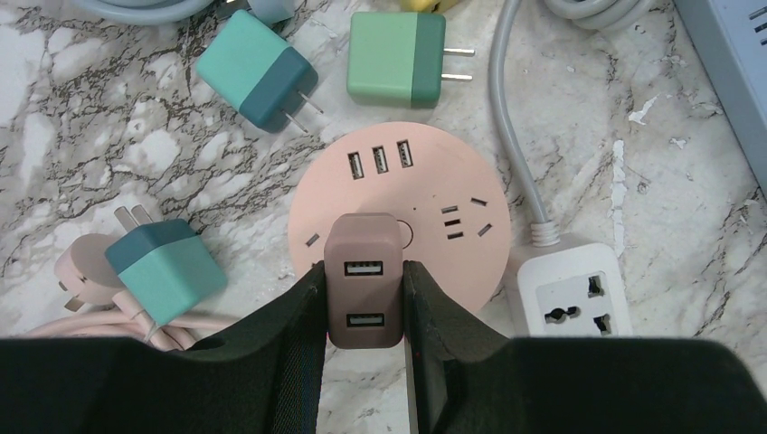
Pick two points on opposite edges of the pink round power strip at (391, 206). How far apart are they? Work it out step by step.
True span: about 10.4 cm
Opposite edges: (297, 186), (510, 231)
Span in pixels = sqrt((510 - 297)^2 + (231 - 186)^2) = 218 px
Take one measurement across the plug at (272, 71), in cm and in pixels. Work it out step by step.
True span: about 4.0 cm
Opposite edges: (240, 112), (291, 47)
Span in pixels = sqrt((291 - 240)^2 + (112 - 47)^2) = 83 px
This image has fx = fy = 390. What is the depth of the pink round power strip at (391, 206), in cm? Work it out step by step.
Depth = focal length * true span / span in pixels = 390 * 10.4 / 218 = 18.6 cm
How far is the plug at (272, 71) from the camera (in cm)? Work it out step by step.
Depth = focal length * true span / span in pixels = 390 * 4.0 / 83 = 18.8 cm
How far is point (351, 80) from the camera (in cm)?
18.8
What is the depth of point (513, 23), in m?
0.20
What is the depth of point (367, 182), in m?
0.19
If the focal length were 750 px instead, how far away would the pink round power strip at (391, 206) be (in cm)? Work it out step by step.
Depth = focal length * true span / span in pixels = 750 * 10.4 / 218 = 35.8 cm
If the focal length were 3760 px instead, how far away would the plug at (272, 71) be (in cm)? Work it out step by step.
Depth = focal length * true span / span in pixels = 3760 * 4.0 / 83 = 181.2 cm
